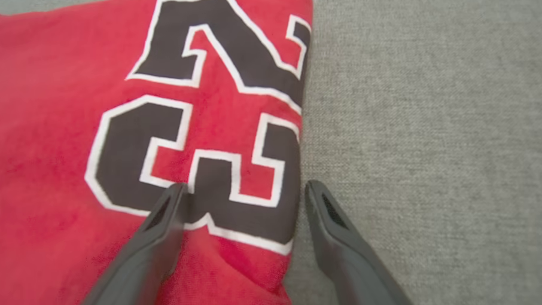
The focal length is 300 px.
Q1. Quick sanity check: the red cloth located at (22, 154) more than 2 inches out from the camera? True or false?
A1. True.

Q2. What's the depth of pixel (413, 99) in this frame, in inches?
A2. The camera is 4.5 inches from pixel (413, 99).

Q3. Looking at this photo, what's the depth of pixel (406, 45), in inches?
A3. 5.2 inches.

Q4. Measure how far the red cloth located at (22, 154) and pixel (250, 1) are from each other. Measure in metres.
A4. Roughly 0.104 metres.

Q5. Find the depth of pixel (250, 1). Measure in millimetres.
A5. Maybe 117 millimetres.

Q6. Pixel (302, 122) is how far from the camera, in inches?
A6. Around 4.5 inches.

